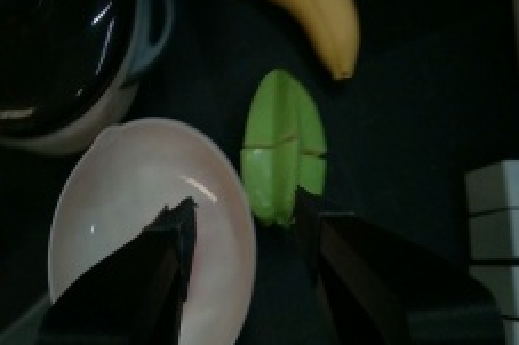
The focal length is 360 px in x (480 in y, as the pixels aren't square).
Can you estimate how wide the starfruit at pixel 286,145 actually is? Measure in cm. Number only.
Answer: 5.0
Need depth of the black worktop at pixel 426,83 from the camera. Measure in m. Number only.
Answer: 0.253
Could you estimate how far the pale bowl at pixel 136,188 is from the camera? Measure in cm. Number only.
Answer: 23.0
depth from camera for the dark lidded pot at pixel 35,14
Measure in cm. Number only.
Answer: 17.6
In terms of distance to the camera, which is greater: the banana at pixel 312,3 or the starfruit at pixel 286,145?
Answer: banana
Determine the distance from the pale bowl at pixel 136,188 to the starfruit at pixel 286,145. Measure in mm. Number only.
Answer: 98
